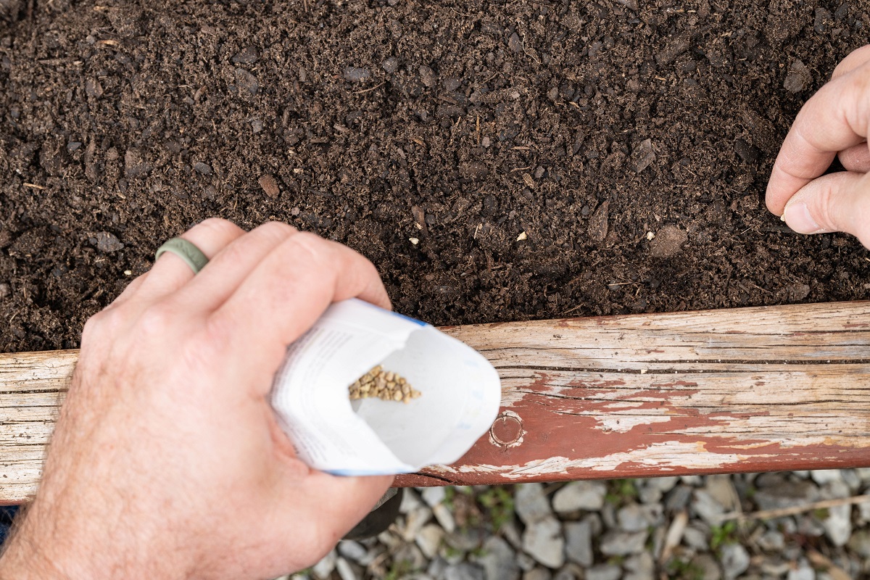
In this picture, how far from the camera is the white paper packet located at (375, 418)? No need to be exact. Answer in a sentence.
In camera coordinates, the white paper packet located at (375, 418) has a depth of 0.42 m.
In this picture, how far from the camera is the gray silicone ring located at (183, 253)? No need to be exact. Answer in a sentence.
In camera coordinates, the gray silicone ring located at (183, 253) has a depth of 0.43 m.
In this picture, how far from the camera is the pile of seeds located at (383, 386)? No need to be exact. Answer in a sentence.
In camera coordinates, the pile of seeds located at (383, 386) has a depth of 0.41 m.
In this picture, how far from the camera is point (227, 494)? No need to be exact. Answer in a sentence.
In camera coordinates, point (227, 494) has a depth of 0.38 m.
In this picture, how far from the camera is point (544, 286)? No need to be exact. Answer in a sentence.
In camera coordinates, point (544, 286) has a depth of 0.53 m.
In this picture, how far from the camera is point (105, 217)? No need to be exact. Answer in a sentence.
In camera coordinates, point (105, 217) has a depth of 0.55 m.
